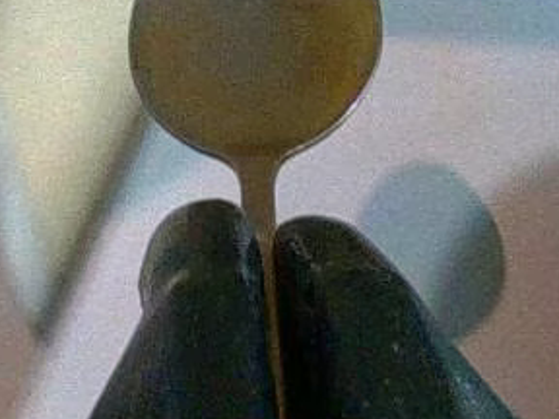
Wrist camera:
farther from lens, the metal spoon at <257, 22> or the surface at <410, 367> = the metal spoon at <257, 22>
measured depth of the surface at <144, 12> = 0.13 m
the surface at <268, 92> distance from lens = 0.13 m
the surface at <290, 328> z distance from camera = 0.08 m
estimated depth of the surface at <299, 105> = 0.13 m
